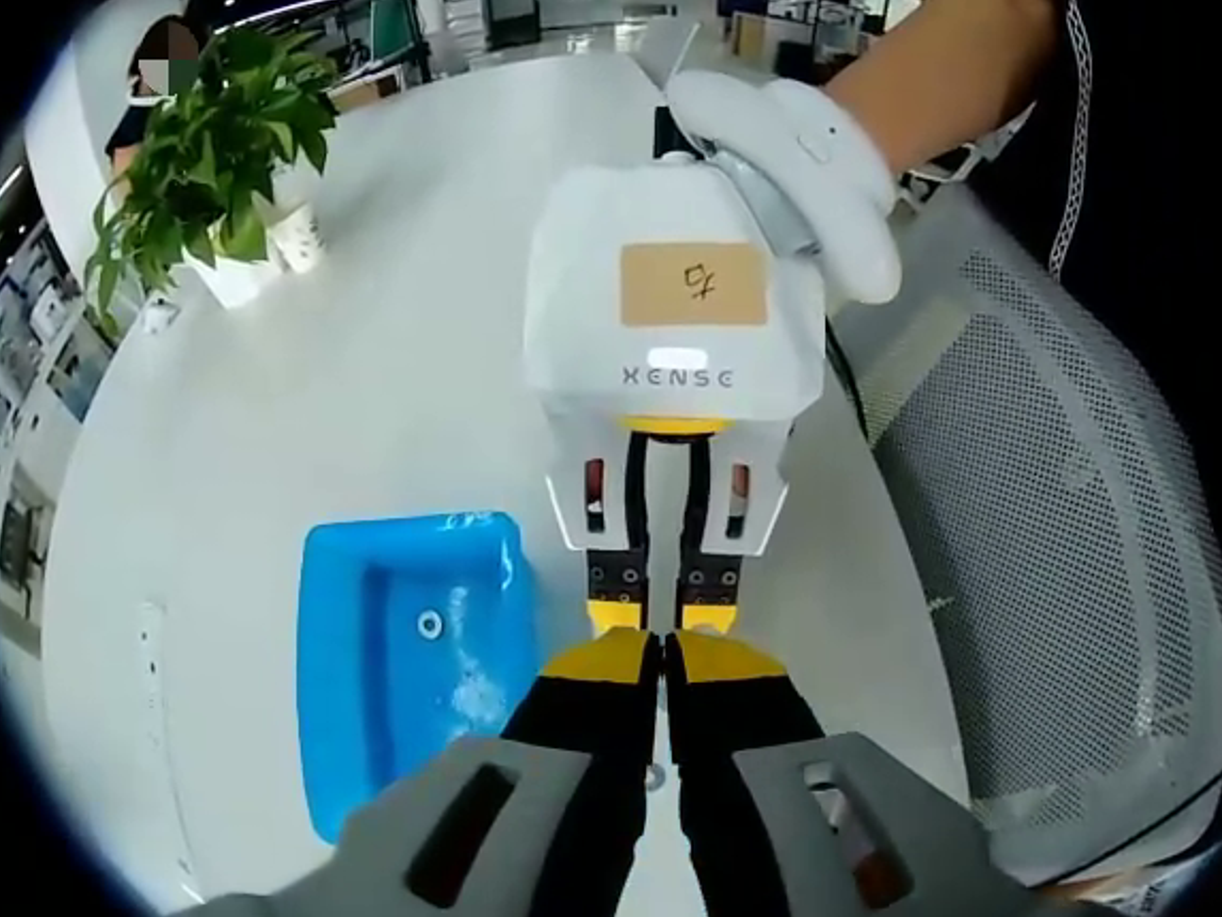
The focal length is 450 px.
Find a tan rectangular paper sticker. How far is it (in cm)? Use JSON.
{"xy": [677, 282], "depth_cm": 7.5}
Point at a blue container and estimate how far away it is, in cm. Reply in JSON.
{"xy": [421, 660], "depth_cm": 19.1}
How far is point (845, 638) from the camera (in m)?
0.205
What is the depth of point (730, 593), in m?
0.159
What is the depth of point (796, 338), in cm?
8.0
